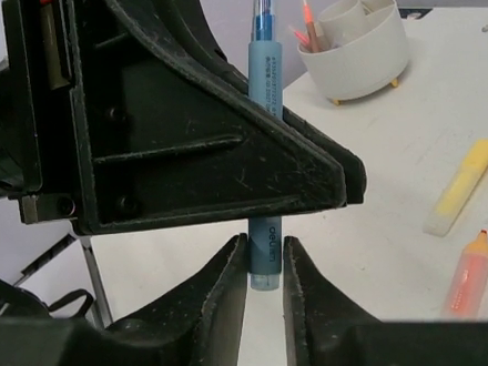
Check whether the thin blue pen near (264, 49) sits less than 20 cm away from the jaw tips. Yes.
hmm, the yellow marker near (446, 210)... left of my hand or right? The side of the gripper that the yellow marker near (446, 210) is on is the right.
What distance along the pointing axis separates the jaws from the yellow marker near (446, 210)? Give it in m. The forward distance from the fingertips along the tool axis to the yellow marker near (446, 210) is 0.164 m.
